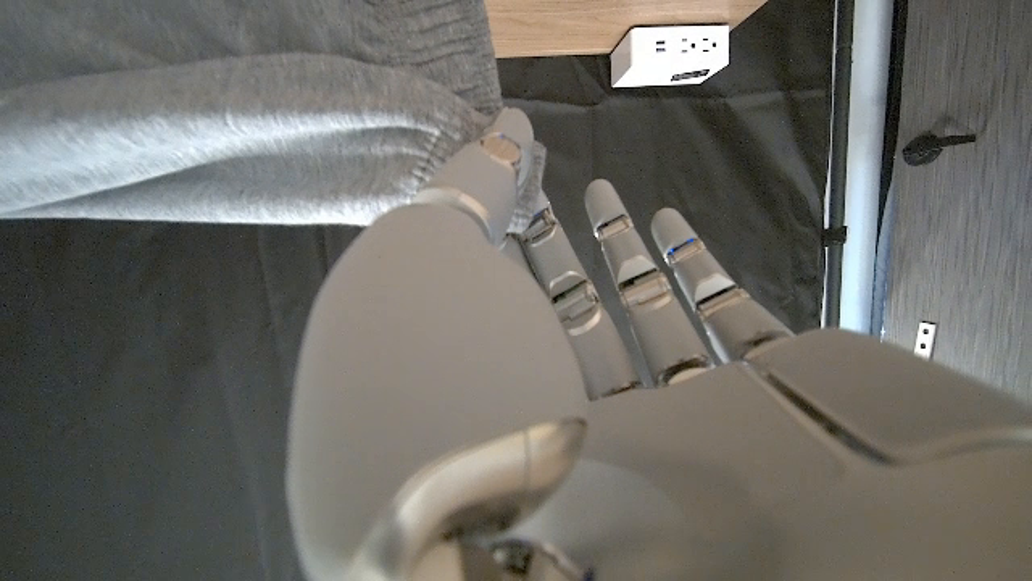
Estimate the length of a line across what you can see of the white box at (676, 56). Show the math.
Real size ≈ 15.5 cm
Edges: (610, 58), (729, 55)
Apparent size = √((729 − 610)² + (58 − 55)²) = 119 px
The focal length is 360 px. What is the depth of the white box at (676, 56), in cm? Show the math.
Distance from the camera = focal length × real size / apparent size = 360 × 15.5 / 119 = 46.9 cm
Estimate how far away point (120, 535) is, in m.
0.534
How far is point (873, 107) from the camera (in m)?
1.193
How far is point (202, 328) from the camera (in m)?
0.504
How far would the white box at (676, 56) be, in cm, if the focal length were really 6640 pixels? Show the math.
Distance from the camera = focal length × real size / apparent size = 6640 × 15.5 / 119 = 864.9 cm
